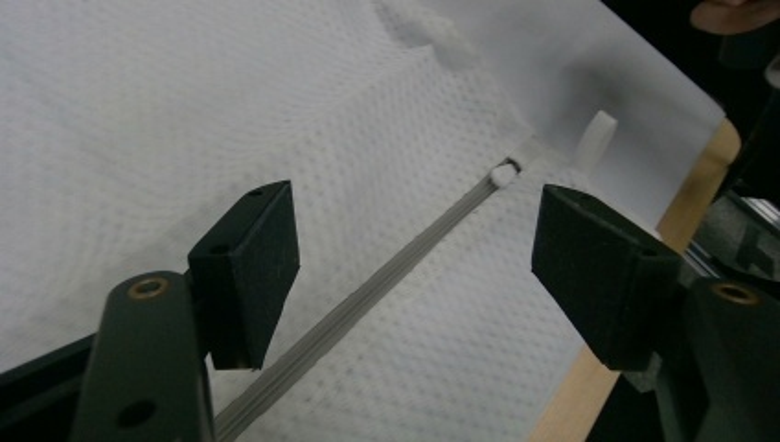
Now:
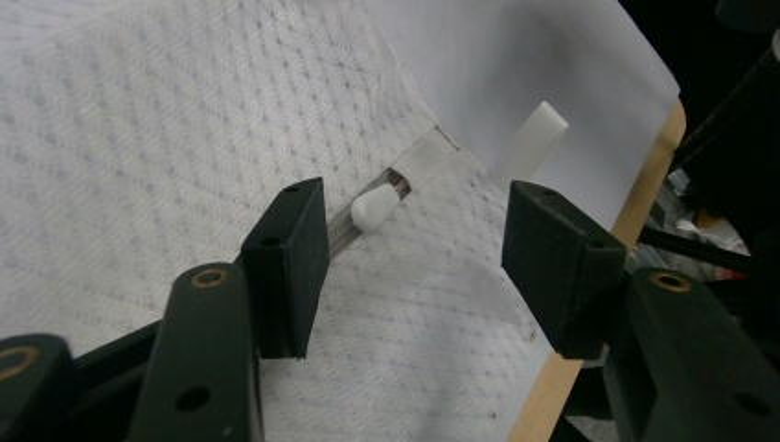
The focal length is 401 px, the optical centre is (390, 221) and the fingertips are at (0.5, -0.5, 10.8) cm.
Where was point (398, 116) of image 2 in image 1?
[511, 129]
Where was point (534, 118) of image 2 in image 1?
[595, 122]
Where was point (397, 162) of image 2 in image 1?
[512, 154]
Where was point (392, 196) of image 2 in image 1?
[512, 171]
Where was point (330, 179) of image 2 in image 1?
[477, 160]
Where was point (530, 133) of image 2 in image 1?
[593, 130]
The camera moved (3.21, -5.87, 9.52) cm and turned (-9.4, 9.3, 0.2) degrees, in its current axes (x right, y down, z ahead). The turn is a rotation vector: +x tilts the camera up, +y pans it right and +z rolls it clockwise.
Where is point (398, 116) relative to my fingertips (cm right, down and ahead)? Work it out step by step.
Same point in image 1: (511, 129)
Lens distortion: small
With the camera's turn undone = (511, 129) rotated by (9.4, -9.3, -0.2) degrees = (447, 61)
Parallax in y = 61 - 116 = -55 px
Pixels from centre = 61 - 221 = -160 px
Depth = (focal length · move down - pixels from centre · move ahead) / parallax = (401 · (-5.87) - (-160) · 9.52) / (-55) = (-2353.87 - (-1523.2)) / (-55) = -830.67 / (-55) = 15.1 cm
Right of the camera = (x - centre x) · depth / focal length = (398 - 390) · 15.1 / 401 = 0.3 cm
Down from the camera = (y - centre y) · depth / focal length = (116 - 221) · 15.1 / 401 = -4.0 cm
From the fingertips = (right, down, depth) - fingertips = (0.3, -4.0, 15.1) - (0.5, -0.5, 10.8) = (-0.2, -3.5, 4.3) cm
Between the fingers? no
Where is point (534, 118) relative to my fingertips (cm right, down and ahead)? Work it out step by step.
Same point in image 1: (595, 122)
Lens distortion: small
With the camera's turn undone = (595, 122) rotated by (9.4, -9.3, -0.2) degrees = (527, 57)
Parallax in y = 57 - 118 = -61 px
Pixels from centre = 57 - 221 = -164 px
Depth = (focal length · move down - pixels from centre · move ahead) / parallax = (401 · (-5.87) - (-164) · 9.52) / (-61) = (-2353.87 - (-1561.28)) / (-61) = -792.59 / (-61) = 13.0 cm
Right of the camera = (x - centre x) · depth / focal length = (534 - 390) · 13.0 / 401 = 4.7 cm
Down from the camera = (y - centre y) · depth / focal length = (118 - 221) · 13.0 / 401 = -3.3 cm
From the fingertips = (right, down, depth) - fingertips = (4.7, -3.3, 13.0) - (0.5, -0.5, 10.8) = (4.2, -2.8, 2.2) cm
Between the fingers? no
